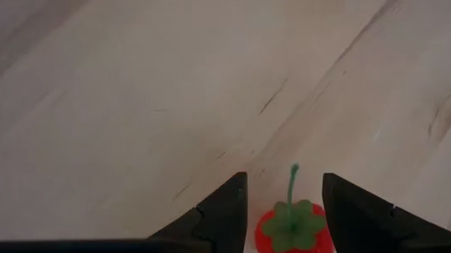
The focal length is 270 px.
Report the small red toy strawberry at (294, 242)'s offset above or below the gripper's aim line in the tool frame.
Down: 1.0 inches
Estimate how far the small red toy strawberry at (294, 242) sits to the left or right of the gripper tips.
Right: 0.2 inches
